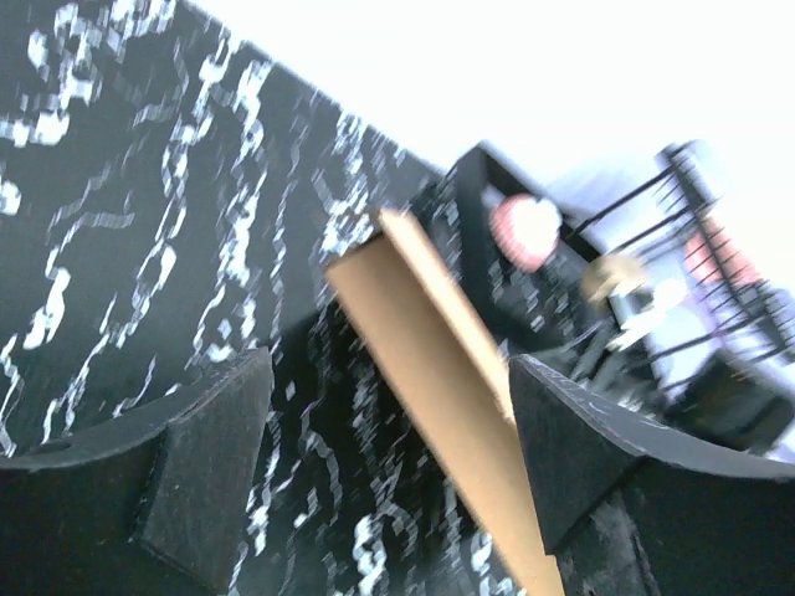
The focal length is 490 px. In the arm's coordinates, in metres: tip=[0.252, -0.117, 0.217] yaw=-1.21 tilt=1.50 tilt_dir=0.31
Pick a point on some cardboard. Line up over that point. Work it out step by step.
Cardboard: pixel (413, 292)
Spot straight below the gripper: (160, 494)
Error right in the image ≈ 0.085 m
Error up in the image ≈ 0.118 m
Image right, in the arm's axes = (cos(yaw), sin(yaw)) = (cos(-1.21), sin(-1.21)) = (0.353, -0.936)
Image up, in the arm's axes = (-sin(yaw), cos(yaw)) = (0.936, 0.353)
Move = error right × image right + error up × image up = 0.085 × (0.353, -0.936) + 0.118 × (0.936, 0.353) = (0.140, -0.038) m
Goal = tip + move = (0.252, -0.117) + (0.140, -0.038) = (0.392, -0.155) m
Distance to move = √(0.140² + (-0.038)²) = 0.145 m
Lined up before moving (within 0.02 m)? 0.145 ≥ 0.02, so no
